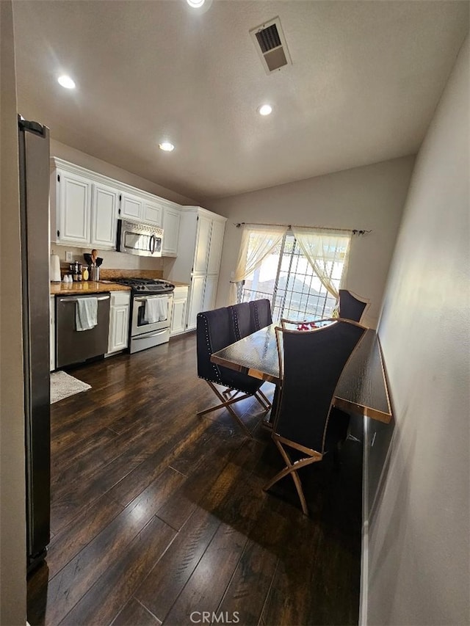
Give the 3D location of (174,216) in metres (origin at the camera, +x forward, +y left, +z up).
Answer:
(4.20, 1.02, 1.61)

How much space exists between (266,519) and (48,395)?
1.36 metres

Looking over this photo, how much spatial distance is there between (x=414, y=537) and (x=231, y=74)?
2.87 m

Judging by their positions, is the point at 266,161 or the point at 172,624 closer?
the point at 172,624

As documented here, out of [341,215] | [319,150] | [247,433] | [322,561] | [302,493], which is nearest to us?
[322,561]

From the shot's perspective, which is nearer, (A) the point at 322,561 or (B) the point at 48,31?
(A) the point at 322,561

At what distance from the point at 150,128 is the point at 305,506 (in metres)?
3.54

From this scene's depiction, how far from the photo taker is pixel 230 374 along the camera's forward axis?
2.17m

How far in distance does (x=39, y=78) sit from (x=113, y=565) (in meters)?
3.31

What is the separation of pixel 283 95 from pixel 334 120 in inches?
27.0

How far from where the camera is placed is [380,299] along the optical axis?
12.7 feet

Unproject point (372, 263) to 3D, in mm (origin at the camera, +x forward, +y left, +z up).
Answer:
(3828, -2108, 753)

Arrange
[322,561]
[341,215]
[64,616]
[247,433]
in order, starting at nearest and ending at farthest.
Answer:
[64,616]
[322,561]
[247,433]
[341,215]

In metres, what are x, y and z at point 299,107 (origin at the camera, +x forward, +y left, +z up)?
(2.31, -0.59, 1.90)

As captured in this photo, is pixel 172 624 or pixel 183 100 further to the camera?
pixel 183 100

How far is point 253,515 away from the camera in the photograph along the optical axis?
148cm

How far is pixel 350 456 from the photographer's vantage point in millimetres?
2102

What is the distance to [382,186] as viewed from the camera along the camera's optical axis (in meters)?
3.64

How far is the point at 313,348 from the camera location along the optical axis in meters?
1.27

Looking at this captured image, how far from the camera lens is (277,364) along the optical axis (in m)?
1.70

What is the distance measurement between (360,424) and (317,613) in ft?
5.99

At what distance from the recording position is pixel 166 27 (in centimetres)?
162

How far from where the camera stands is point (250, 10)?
4.97 ft
